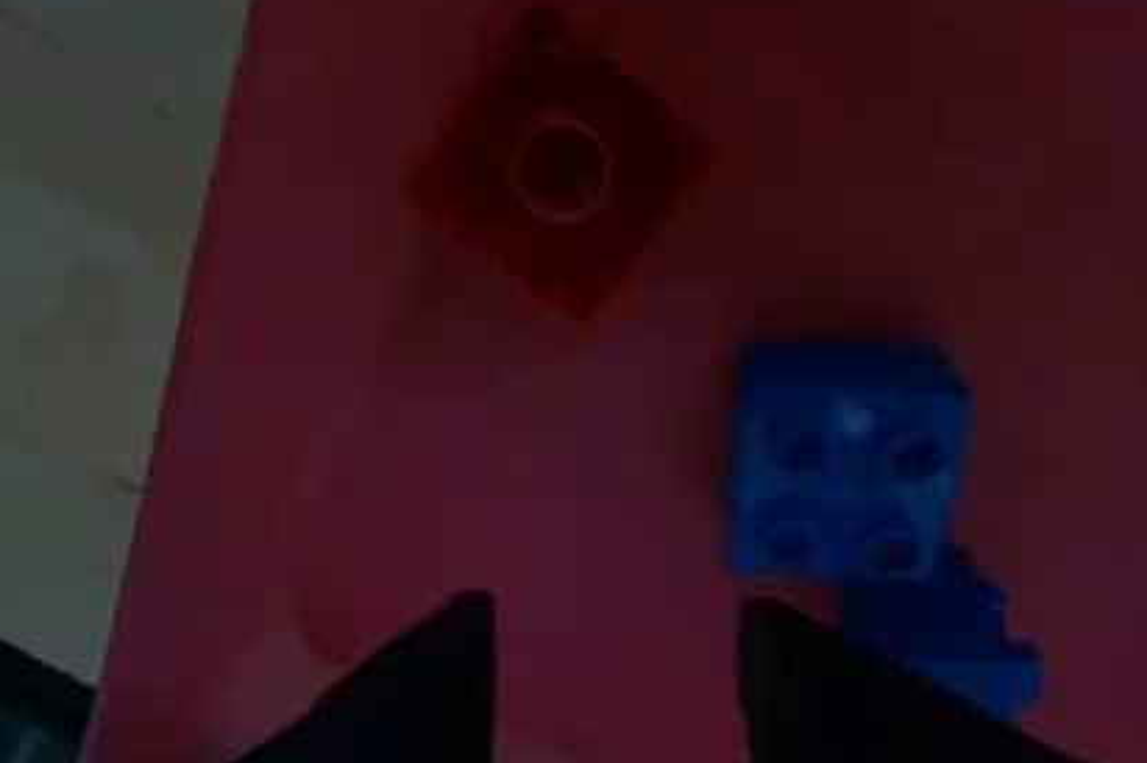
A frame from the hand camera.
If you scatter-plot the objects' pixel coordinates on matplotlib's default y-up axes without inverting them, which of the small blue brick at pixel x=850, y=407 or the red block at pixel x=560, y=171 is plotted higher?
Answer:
the small blue brick
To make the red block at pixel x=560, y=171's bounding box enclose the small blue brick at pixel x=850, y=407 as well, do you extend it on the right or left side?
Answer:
right
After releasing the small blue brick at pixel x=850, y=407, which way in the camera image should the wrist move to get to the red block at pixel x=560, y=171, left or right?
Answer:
left
